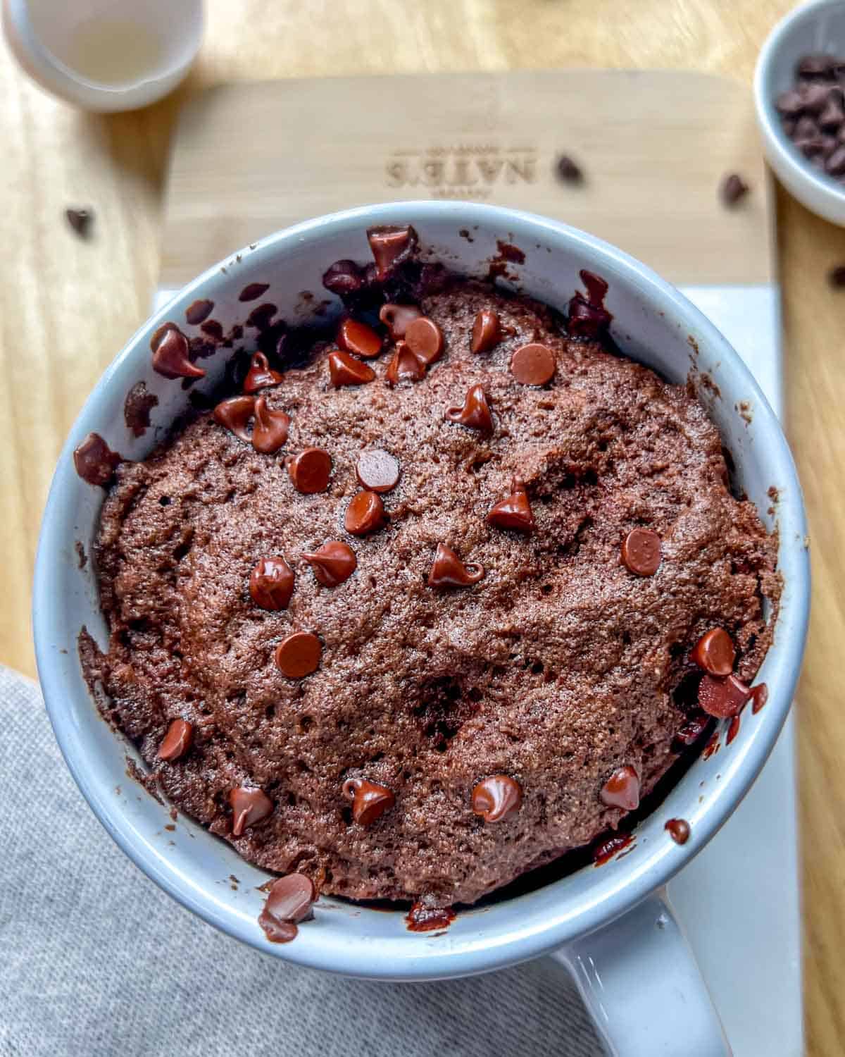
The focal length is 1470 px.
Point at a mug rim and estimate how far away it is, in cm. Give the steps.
Pixel: (629, 867)
Endpoints: (376, 978), (540, 217)
Size in the image = sqrt((540 - 376)^2 + (978 - 217)^2) = 778 px
Real size: about 10.4 cm
Distance from the camera = focal length * real size / size in the image = 1470 * 10.4 / 778 = 19.7 cm
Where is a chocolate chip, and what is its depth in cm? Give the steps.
Pixel: (286, 907)
Endpoints: (270, 940), (304, 874)
Size in the image = sqrt((304 - 270)^2 + (940 - 874)^2) = 74 px
Real size: about 1.0 cm
Distance from the camera = focal length * real size / size in the image = 1470 * 1.0 / 74 = 19.9 cm
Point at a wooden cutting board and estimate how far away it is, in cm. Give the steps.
Pixel: (481, 158)
Endpoints: (172, 154), (764, 171)
Size in the image = sqrt((764 - 172)^2 + (171 - 154)^2) = 592 px
Real size: about 10.5 cm
Distance from the camera = focal length * real size / size in the image = 1470 * 10.5 / 592 = 26.1 cm
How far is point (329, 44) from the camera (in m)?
0.270
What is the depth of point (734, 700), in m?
0.198
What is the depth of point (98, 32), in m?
0.270
